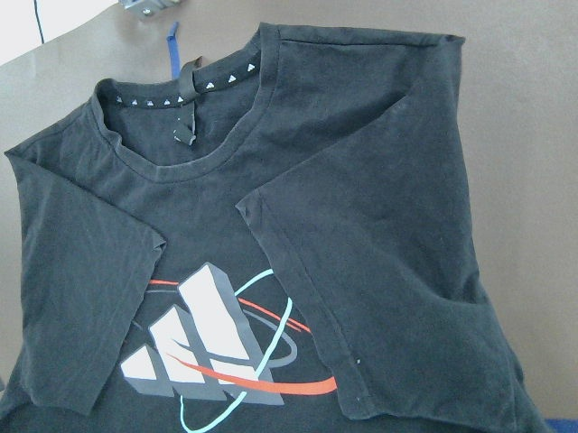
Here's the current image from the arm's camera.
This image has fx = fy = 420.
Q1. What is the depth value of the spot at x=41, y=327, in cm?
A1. Around 42.2 centimeters

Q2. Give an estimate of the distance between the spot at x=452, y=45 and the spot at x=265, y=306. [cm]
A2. Around 23.0 centimeters

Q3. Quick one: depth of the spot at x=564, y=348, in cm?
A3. Around 24.8 centimeters

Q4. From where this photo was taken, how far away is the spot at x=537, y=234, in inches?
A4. Around 10.2 inches

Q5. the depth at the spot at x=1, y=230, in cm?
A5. Around 47.7 centimeters

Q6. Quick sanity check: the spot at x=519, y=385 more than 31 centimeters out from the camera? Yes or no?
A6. No

